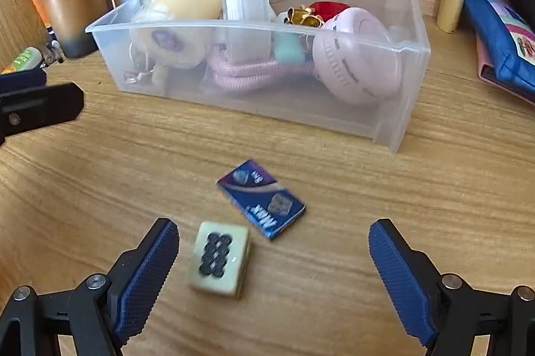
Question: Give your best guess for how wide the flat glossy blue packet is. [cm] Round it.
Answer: Around 3 cm across.

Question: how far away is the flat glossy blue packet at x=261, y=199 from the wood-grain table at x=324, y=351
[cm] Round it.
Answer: ~9 cm

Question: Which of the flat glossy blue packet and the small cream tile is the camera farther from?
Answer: The flat glossy blue packet is farther.

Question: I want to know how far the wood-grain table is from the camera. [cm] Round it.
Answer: The wood-grain table sits about 10 cm away.

